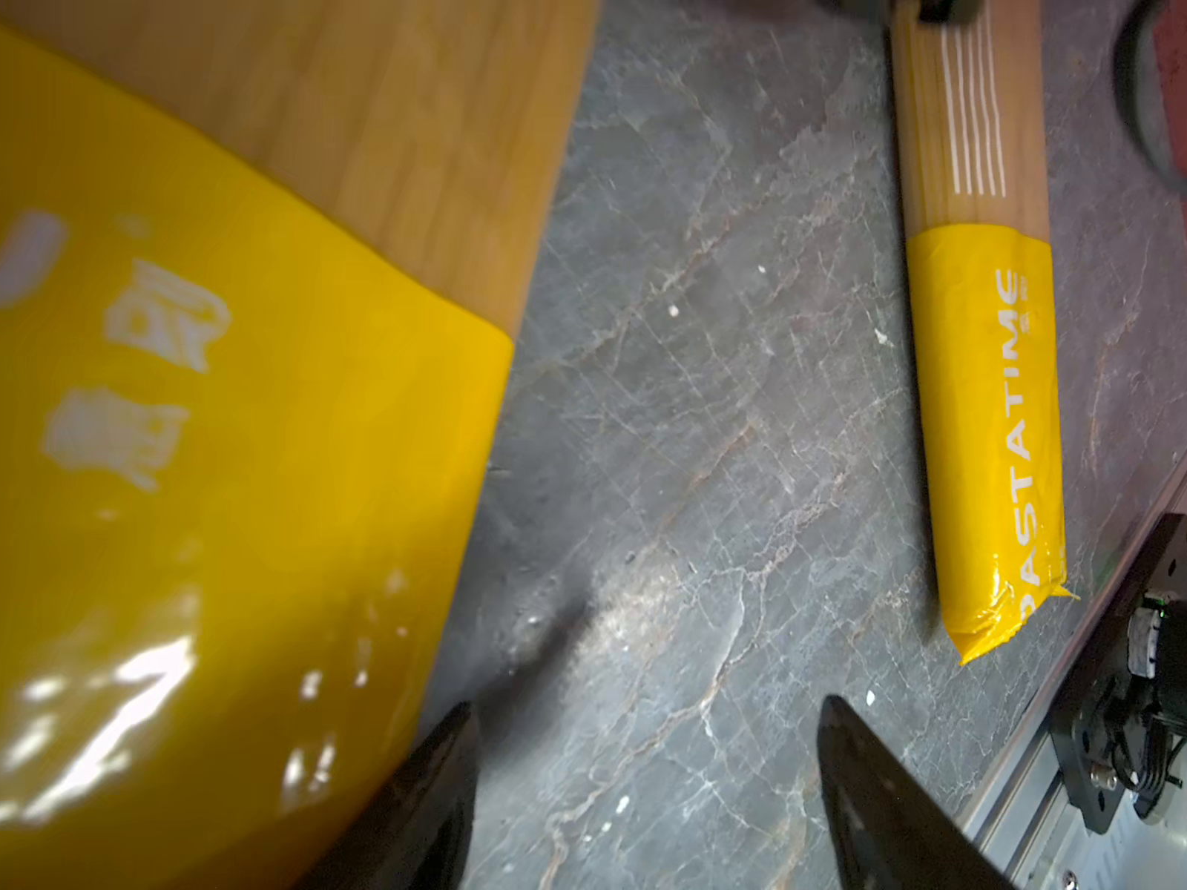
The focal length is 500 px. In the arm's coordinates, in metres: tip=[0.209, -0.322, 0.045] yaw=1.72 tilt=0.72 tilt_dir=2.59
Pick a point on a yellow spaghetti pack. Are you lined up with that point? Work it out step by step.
Yellow spaghetti pack: pixel (983, 285)
Where the gripper would land if lowered straight down: (570, 666)
Offset right in the picture: about 0.150 m
Offset up in the picture: about 0.111 m
Picture right, in the arm's axes = (cos(yaw), sin(yaw)) = (cos(1.72), sin(1.72)) = (-0.149, 0.989)
Picture up, in the arm's axes = (-sin(yaw), cos(yaw)) = (-0.989, -0.149)
Move = offset right * picture right + offset up * picture up = 0.150 * (-0.149, 0.989) + 0.111 * (-0.989, -0.149) = (-0.132, 0.132) m
Goal = tip + move = (0.209, -0.322) + (-0.132, 0.132) = (0.077, -0.190) m
Length of the move = sqrt((-0.132)^2 + 0.132^2) = 0.187 m
Lined up (within 0.02 m)? 0.187 >= 0.02, so no
